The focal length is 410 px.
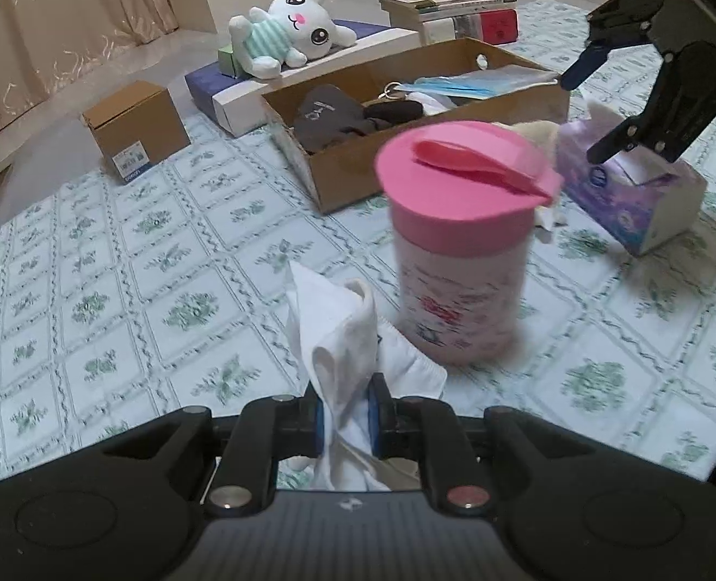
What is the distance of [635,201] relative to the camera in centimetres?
27.3

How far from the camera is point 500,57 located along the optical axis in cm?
48.4

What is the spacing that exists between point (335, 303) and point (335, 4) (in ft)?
4.372

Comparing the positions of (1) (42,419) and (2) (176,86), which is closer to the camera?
(1) (42,419)

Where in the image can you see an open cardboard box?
(415, 123)

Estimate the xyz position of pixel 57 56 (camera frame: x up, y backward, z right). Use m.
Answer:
(1.112, -1.286, -1.425)

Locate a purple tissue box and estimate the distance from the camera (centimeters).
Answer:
(633, 199), 27.3 centimeters

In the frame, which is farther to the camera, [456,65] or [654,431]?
[456,65]

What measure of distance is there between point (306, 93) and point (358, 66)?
0.083 meters

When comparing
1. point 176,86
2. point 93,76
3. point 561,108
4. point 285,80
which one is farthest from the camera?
point 93,76

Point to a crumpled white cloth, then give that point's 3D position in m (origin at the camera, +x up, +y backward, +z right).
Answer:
(342, 330), at (-0.013, -0.129, -0.005)

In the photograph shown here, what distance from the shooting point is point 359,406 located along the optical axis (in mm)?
131

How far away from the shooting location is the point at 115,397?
28.3cm

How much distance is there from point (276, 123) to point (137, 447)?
0.420 m

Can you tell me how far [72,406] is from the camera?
0.280 meters

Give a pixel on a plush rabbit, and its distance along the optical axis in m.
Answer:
(290, 31), 0.501 m

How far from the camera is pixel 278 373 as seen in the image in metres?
0.283

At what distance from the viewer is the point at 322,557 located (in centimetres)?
4.8

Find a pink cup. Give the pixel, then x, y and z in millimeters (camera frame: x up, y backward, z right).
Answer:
[462, 243], at (22, -189, 50)

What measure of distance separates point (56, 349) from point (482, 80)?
0.578 m

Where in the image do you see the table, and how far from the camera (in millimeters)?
[89, 286], 377 millimeters

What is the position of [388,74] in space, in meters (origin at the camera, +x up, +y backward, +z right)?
(0.309, -0.522, 0.045)

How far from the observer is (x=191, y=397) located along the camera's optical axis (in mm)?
278
